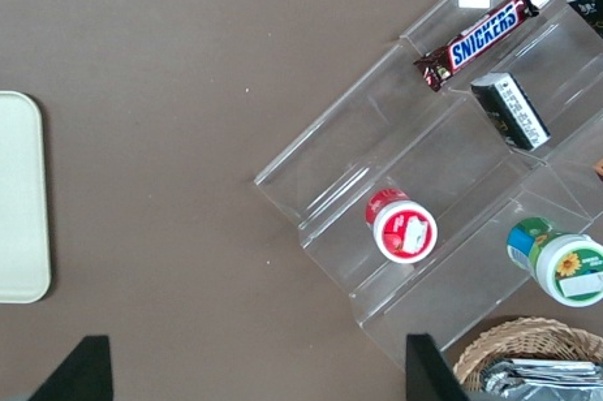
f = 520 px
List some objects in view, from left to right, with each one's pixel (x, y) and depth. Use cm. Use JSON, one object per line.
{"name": "white red round container", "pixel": [404, 231], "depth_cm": 40.2}
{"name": "small black box", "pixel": [500, 95], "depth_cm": 43.2}

